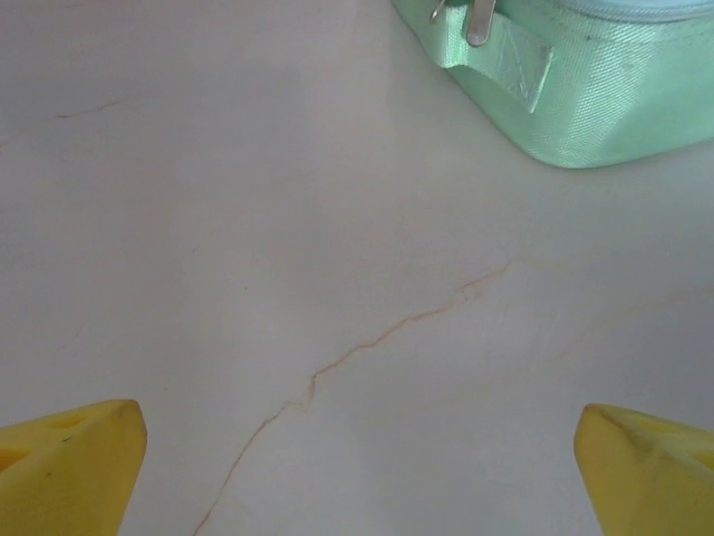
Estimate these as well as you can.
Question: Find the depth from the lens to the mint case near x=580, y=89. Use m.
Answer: 0.193 metres

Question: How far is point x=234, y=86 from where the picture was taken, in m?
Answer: 0.292 metres

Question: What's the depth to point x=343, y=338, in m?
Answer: 0.181 metres

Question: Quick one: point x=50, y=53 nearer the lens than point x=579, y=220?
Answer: no

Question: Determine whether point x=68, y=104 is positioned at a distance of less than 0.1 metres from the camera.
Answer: no

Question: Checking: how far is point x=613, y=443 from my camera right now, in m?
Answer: 0.082 metres

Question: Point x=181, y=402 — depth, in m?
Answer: 0.170 metres

